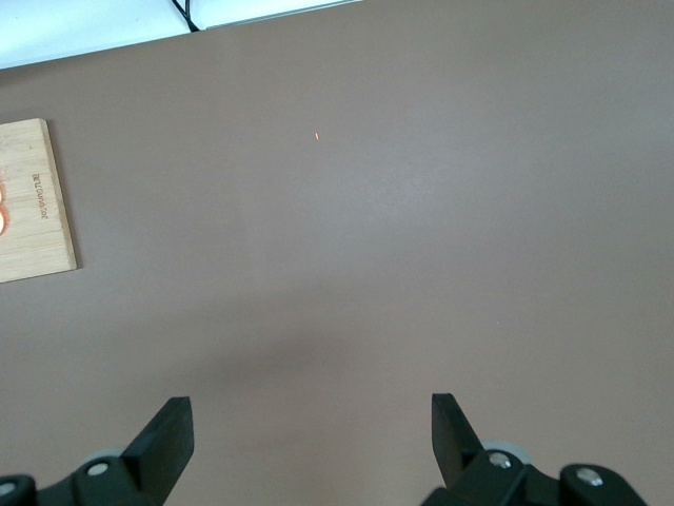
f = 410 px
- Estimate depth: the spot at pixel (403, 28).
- Estimated at 62.9 cm.
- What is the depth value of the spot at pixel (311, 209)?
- Somewhere near 64.0 cm.
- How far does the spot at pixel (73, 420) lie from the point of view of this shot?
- About 65.3 cm from the camera.
